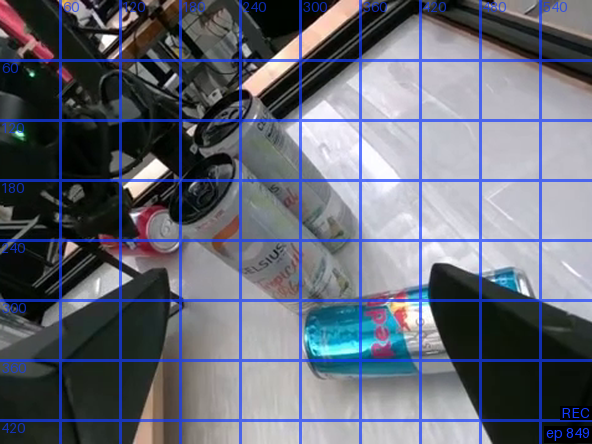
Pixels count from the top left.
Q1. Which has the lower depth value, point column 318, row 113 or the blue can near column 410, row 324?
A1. blue can near column 410, row 324

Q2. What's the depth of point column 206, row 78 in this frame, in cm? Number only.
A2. 316.5

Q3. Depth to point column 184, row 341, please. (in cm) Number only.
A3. 41.9

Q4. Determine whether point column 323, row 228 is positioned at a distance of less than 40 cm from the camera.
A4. Yep.

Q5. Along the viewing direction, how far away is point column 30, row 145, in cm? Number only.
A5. 25.4

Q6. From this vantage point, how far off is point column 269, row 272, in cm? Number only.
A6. 27.2

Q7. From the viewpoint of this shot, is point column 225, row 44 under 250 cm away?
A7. Nope.

